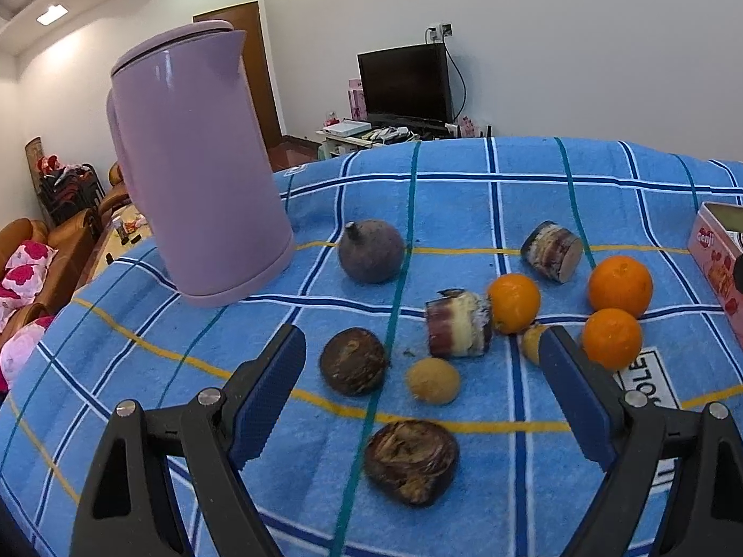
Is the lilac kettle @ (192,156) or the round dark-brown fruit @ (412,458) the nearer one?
Checking the lilac kettle @ (192,156) against the round dark-brown fruit @ (412,458), the one with less depth is the round dark-brown fruit.
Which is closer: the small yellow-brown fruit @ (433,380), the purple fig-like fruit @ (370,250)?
In the comparison between the small yellow-brown fruit @ (433,380) and the purple fig-like fruit @ (370,250), the closer to the camera is the small yellow-brown fruit.
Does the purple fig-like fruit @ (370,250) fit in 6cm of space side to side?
yes
